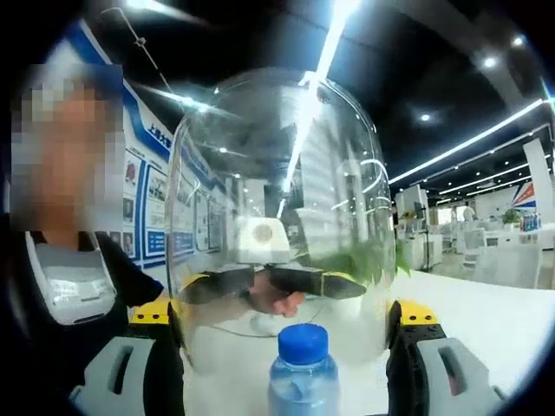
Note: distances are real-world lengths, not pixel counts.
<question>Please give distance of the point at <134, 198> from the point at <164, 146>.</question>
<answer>~96 cm.</answer>
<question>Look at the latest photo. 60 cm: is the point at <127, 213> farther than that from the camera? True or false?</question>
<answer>True.</answer>
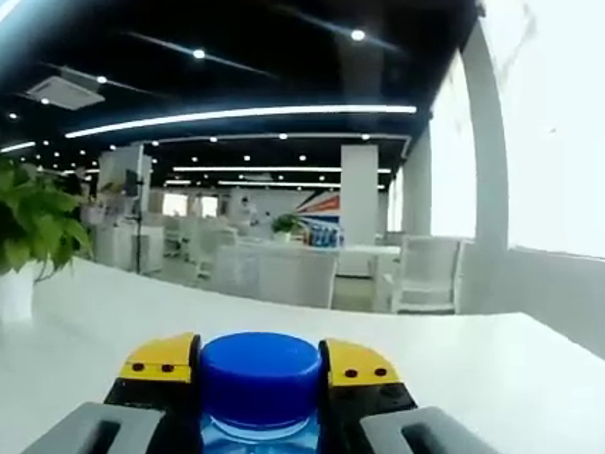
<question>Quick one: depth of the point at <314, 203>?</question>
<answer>~503 cm.</answer>
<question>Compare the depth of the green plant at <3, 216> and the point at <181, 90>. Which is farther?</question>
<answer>The point at <181, 90>.</answer>
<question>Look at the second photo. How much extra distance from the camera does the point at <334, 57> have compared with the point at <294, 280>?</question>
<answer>~189 cm.</answer>
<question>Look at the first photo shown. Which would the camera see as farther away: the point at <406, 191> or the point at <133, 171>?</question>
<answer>The point at <406, 191>.</answer>
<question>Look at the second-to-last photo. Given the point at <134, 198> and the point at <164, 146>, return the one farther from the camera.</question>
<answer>The point at <164, 146>.</answer>
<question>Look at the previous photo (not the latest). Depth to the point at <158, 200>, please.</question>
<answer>~194 cm.</answer>
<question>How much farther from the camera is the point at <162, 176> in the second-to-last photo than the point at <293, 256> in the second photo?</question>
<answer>94 cm.</answer>
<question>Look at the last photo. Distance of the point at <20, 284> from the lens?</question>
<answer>~39 cm.</answer>
